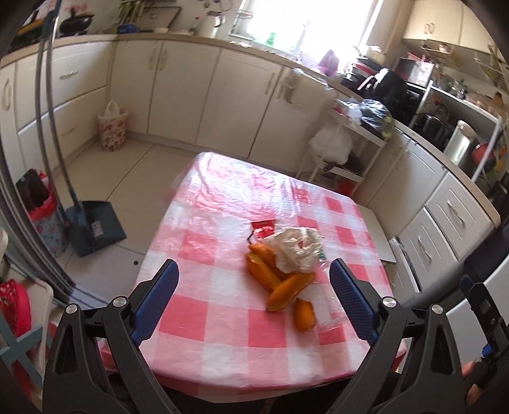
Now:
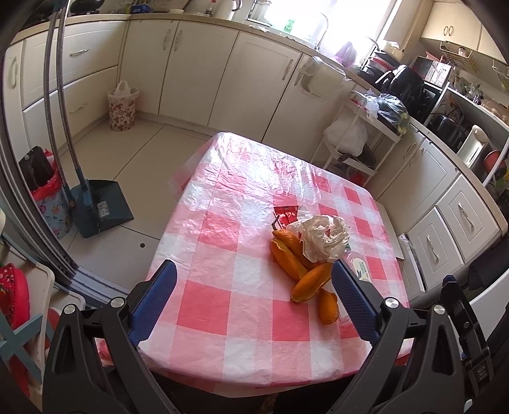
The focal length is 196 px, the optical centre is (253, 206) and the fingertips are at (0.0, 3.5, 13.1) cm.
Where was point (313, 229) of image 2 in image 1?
[285, 242]
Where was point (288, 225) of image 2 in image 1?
[264, 239]
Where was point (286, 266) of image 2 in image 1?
[261, 278]
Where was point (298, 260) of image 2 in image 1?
[272, 271]
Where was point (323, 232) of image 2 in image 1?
[295, 244]
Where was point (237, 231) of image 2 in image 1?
[215, 246]
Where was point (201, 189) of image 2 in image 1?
[182, 209]
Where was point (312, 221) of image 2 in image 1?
[285, 234]
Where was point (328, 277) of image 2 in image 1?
[302, 286]
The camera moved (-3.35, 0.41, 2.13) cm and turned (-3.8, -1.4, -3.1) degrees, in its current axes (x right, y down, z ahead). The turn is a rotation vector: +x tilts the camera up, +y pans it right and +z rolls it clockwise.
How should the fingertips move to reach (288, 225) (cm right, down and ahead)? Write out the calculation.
In image 1: (264, 239)
Lens distortion: small
Corrected for the turn = (264, 239) rotated by (3.8, 1.4, 3.1) degrees = (267, 226)
Parallax in x = 267 - 288 = -21 px
Pixels from centre = 267 - 253 = 14 px
Depth = (focal length * move right - pixels from centre * move ahead) / parallax = (196 * (-3.35) - 14 * 2.13) / (-21) = (-656.6 - 29.82) / (-21) = -686.42 / (-21) = 32.7 cm
Right of the camera ~ 6.0 cm
Down from the camera ~ 3.2 cm
From the fingertips = (right, down, depth) - fingertips = (6.0, 3.2, 32.7) - (0.0, 3.5, 13.1) = (6.0, -0.3, 19.6) cm
Between the fingers? no
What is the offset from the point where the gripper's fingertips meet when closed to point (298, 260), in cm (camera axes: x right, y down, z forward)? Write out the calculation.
In image 1: (272, 271)
Lens distortion: small
Corrected for the turn = (272, 271) rotated by (3.8, 1.4, 3.1) degrees = (273, 258)
Parallax in x = 273 - 298 = -25 px
Pixels from centre = 273 - 253 = 20 px
Depth = (focal length * move right - pixels from centre * move ahead) / parallax = (196 * (-3.35) - 20 * 2.13) / (-25) = (-656.6 - 42.6) / (-25) = -699.2 / (-25) = 28.0 cm
Right of the camera ~ 6.8 cm
Down from the camera ~ 7.9 cm
From the fingertips = (right, down, depth) - fingertips = (6.8, 7.9, 28.0) - (0.0, 3.5, 13.1) = (6.8, 4.4, 14.9) cm
Between the fingers? no
